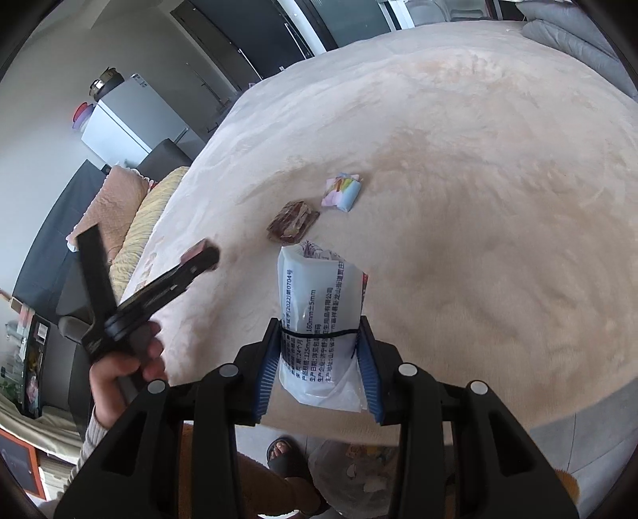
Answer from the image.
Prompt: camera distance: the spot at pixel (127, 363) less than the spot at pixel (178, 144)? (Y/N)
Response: Y.

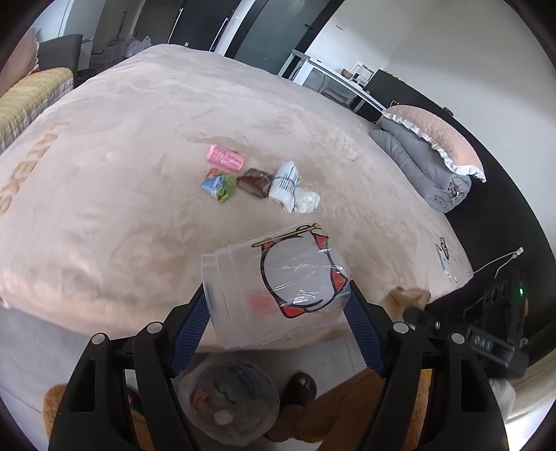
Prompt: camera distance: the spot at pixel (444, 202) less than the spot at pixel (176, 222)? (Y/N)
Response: N.

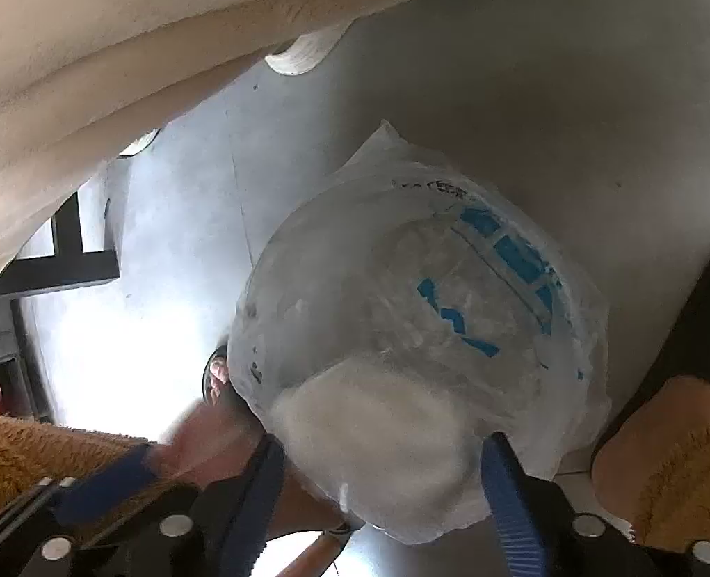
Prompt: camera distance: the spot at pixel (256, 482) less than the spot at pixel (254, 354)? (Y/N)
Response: Y.

